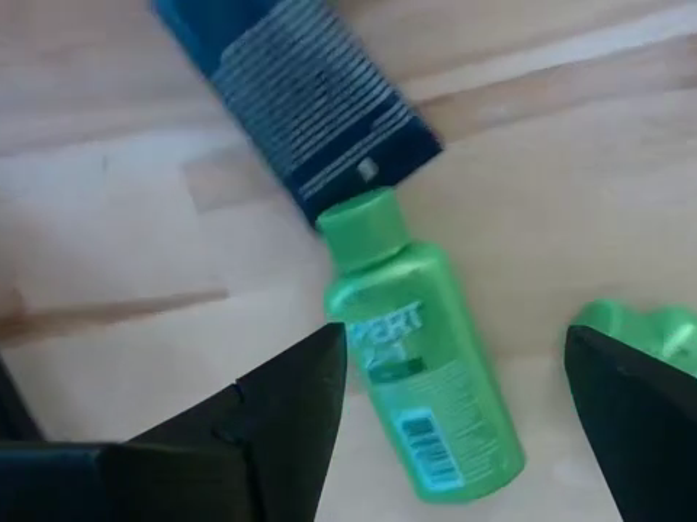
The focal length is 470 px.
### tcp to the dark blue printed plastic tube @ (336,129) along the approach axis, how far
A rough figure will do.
0.05 m

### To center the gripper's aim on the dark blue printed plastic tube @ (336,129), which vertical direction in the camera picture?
up

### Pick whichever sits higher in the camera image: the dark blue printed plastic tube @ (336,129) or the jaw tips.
the dark blue printed plastic tube @ (336,129)

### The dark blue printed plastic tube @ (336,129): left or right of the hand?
left

